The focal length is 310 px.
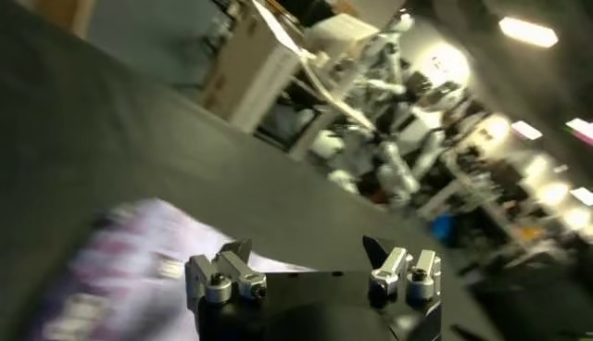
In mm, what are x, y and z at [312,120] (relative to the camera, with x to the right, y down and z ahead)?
(128, -412, 2494)

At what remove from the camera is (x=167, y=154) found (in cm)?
39.7

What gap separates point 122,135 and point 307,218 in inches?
11.65

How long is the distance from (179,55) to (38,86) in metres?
2.732

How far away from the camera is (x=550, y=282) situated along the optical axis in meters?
1.567

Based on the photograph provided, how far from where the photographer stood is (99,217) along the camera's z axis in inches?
10.84

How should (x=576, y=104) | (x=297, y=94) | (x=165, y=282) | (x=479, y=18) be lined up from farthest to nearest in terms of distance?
(x=479, y=18) > (x=576, y=104) > (x=297, y=94) > (x=165, y=282)

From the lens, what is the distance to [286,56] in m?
1.124

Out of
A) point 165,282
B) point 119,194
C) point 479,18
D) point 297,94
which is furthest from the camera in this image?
point 479,18

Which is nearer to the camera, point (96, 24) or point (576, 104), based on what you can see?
point (96, 24)

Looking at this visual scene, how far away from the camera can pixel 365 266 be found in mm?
523

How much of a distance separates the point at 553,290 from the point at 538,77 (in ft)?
17.884

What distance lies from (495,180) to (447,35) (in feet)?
11.648

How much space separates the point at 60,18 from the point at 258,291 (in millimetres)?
1078

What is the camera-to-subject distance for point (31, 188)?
0.255 m

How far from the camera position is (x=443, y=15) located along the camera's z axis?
6079 mm

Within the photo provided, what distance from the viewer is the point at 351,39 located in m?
2.313

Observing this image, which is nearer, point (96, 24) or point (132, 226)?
point (132, 226)

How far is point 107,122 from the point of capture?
1.207ft

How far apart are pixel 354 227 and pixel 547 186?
5236 millimetres

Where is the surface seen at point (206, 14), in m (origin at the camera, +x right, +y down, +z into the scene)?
(-1.310, -2.262, 4.363)

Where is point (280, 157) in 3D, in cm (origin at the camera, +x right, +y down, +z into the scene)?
(-3.3, -2.7, 60.6)
